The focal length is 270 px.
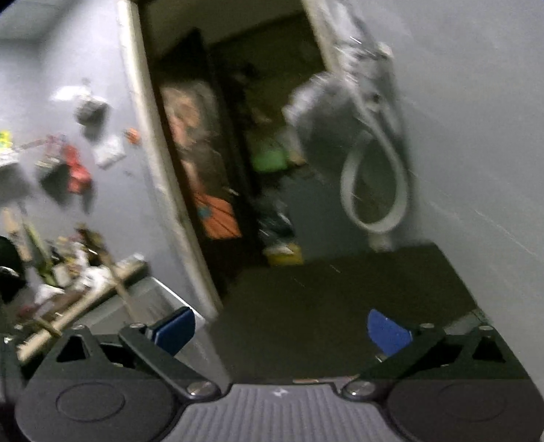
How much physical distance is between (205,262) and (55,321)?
0.680 meters

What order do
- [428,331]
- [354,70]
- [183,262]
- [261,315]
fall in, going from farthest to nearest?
[183,262], [354,70], [261,315], [428,331]

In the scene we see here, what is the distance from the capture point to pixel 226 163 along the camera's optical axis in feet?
5.707

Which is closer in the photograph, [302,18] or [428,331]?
[428,331]

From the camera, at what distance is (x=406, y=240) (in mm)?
804

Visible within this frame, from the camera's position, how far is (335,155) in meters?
0.686

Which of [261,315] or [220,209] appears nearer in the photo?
[261,315]

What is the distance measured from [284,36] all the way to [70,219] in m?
1.962

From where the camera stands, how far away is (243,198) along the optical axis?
1810mm

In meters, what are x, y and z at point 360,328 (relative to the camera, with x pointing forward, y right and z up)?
(0.366, 0.130, -0.157)

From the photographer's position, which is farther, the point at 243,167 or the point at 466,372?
the point at 243,167

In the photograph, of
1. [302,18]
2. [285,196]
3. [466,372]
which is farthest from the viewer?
[302,18]

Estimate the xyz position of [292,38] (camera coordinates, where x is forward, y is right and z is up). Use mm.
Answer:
(1798, 141, 1445)

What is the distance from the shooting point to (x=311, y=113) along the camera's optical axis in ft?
2.009

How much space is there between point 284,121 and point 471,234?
1.893 m

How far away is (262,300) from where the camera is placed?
538mm

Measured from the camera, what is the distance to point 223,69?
1.955 m

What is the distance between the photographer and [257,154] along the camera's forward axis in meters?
2.105

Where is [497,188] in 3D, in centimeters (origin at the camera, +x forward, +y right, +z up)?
(22.2, 24.7, 4.3)

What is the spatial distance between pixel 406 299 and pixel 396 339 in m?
0.352

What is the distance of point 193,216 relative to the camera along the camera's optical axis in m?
1.119

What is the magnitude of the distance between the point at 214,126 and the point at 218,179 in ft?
1.163

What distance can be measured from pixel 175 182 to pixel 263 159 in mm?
1109
